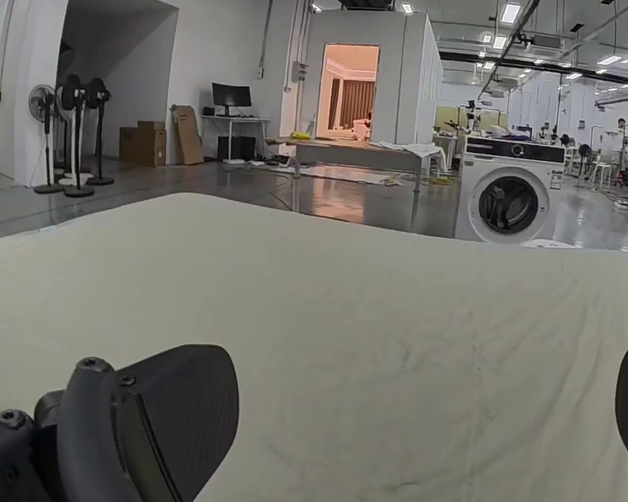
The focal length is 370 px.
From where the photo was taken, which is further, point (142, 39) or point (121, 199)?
point (142, 39)

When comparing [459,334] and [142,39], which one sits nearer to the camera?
[459,334]

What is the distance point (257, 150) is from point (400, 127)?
2675 millimetres

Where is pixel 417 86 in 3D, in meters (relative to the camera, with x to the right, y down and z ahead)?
(1.834, -3.035, 6.135)

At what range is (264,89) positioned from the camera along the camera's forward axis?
20.907 ft

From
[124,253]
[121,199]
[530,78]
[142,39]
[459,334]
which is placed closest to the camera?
[459,334]

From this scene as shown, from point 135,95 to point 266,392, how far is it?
6.01 m

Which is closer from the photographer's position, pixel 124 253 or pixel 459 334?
pixel 459 334

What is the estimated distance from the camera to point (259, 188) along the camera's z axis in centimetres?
442.4

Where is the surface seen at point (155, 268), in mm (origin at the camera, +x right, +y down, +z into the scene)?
(-305, 44, 687)

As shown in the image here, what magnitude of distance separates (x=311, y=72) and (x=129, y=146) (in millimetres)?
3703

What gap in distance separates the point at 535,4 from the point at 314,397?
7.70m

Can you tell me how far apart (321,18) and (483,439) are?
7.57 metres

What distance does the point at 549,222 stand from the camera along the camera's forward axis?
1.78m

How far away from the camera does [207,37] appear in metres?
5.24

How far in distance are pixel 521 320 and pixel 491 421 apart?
246mm

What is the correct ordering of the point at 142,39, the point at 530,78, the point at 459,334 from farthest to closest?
the point at 530,78 > the point at 142,39 > the point at 459,334

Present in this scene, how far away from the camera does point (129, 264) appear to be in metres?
0.68

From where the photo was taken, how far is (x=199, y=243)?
830mm

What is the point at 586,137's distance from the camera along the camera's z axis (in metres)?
5.92

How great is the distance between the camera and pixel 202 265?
0.72m

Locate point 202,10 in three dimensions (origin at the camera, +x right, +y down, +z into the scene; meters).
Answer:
(-2.025, -3.581, 4.917)

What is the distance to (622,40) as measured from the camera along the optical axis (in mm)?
5069
